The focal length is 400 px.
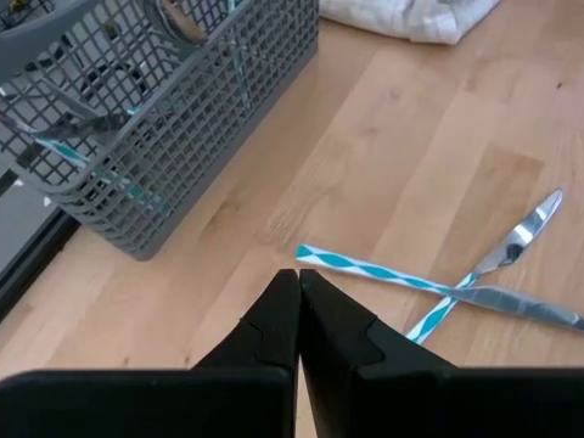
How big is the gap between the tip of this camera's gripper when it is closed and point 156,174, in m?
0.224

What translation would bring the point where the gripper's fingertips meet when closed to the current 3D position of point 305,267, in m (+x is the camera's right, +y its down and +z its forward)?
(0.009, 0.021, 0.226)

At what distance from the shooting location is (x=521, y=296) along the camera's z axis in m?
0.307

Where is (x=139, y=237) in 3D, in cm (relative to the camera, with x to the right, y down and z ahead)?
(-12.8, 1.6, 32.0)

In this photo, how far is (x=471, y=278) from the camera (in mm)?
316

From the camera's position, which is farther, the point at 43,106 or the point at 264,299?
the point at 43,106

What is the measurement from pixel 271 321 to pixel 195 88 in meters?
0.253

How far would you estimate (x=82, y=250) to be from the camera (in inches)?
14.08

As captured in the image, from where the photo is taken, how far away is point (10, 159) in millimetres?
228

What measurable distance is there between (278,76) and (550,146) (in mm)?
257

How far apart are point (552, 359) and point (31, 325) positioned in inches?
16.37

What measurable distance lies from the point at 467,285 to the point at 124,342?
278 millimetres

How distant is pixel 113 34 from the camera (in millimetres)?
314

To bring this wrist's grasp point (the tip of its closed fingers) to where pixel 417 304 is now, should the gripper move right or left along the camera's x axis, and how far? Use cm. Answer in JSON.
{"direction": "right", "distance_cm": 9.5}

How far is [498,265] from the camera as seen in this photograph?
0.320 meters

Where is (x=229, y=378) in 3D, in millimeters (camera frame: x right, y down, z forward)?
(-5, 14, 34)

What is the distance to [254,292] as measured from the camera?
1.072 feet

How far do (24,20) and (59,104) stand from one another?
57 mm

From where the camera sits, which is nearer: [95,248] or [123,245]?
[123,245]

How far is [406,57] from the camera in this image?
429mm

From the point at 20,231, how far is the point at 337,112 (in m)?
1.377

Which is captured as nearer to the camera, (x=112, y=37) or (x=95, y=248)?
(x=112, y=37)

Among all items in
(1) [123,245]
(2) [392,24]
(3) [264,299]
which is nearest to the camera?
(3) [264,299]

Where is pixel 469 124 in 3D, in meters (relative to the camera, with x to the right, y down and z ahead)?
(0.166, -0.089, 0.385)

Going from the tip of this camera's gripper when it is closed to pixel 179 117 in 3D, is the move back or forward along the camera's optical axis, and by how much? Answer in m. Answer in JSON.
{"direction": "forward", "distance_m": 0.179}

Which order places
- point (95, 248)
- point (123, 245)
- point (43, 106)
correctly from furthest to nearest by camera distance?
point (95, 248) → point (123, 245) → point (43, 106)

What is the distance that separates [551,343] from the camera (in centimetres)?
29.3
